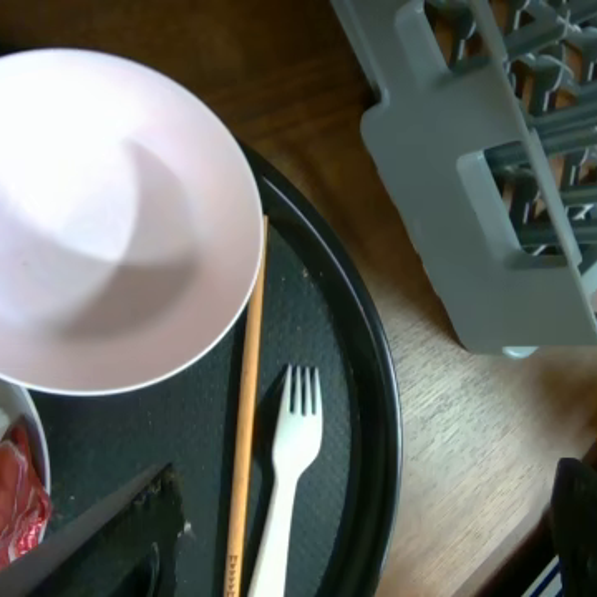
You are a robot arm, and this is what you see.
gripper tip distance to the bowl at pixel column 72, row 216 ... 192 mm.
